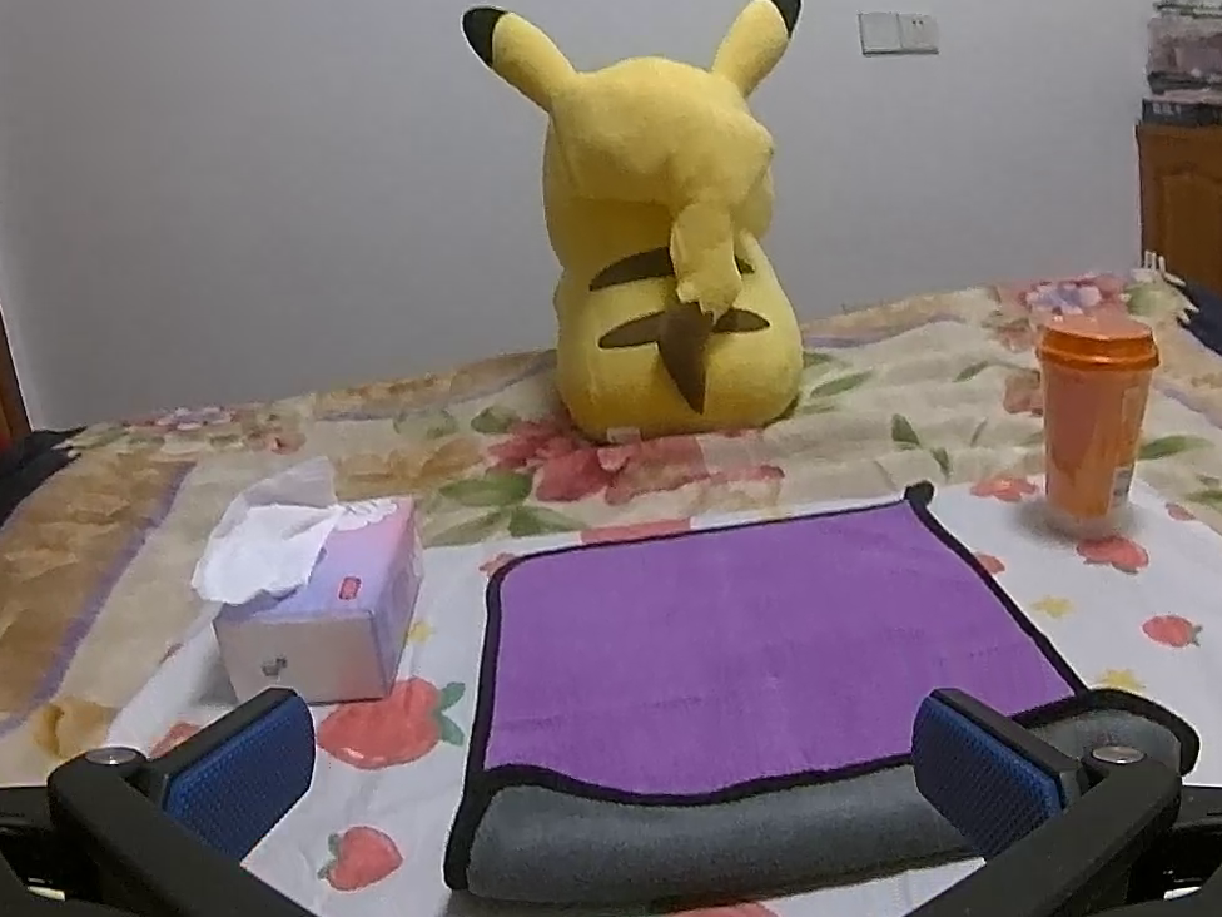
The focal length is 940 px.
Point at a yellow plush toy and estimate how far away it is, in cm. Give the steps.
Position in the image: (676, 330)
Endpoints: (635, 59), (667, 433)
Apparent size = sqrt((667 - 635)^2 + (433 - 59)^2) = 375 px
Real size ≈ 34.7 cm
Distance from the camera = focal length * real size / apparent size = 940 * 34.7 / 375 = 87.0 cm
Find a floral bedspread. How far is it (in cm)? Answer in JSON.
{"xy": [50, 629], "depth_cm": 57.5}
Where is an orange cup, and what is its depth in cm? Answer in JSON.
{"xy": [1101, 357], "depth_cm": 51.0}
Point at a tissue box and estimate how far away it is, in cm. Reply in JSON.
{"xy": [329, 640], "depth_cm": 46.3}
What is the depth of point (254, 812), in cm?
12.0
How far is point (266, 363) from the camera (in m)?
1.83
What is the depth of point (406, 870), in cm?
35.4
